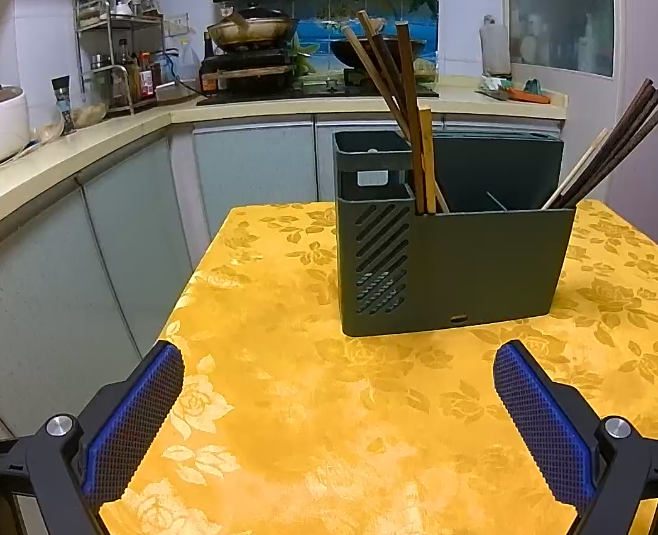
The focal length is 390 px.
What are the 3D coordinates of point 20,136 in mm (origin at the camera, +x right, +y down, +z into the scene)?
(-807, -321, 727)

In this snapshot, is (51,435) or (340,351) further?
(340,351)

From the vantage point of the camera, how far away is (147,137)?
0.924m

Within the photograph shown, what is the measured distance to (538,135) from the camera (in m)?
0.312

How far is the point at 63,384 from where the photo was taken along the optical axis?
596 millimetres

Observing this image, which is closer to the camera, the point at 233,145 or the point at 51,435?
the point at 51,435

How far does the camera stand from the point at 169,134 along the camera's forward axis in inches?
41.26

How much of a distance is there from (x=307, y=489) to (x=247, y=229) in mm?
389

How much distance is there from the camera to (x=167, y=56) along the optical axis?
4.129 ft

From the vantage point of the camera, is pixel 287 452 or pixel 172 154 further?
pixel 172 154

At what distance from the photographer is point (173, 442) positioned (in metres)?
0.243

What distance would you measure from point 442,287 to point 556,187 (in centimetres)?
15.2

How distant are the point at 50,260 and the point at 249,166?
0.649m

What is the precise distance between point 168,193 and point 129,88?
396 mm

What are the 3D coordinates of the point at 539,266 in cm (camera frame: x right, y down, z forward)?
(18.7, 0.2, 31.0)

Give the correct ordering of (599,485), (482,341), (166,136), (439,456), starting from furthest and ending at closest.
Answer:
(166,136)
(482,341)
(439,456)
(599,485)

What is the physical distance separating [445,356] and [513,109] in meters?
0.933

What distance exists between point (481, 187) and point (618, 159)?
12.7 centimetres

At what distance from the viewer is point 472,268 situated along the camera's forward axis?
1.006ft

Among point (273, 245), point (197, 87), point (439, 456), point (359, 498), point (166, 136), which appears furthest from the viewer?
point (197, 87)

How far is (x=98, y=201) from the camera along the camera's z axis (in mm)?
734

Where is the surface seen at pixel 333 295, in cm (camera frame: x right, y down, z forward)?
(0.4, 2.9, 39.5)

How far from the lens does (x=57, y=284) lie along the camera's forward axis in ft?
1.972
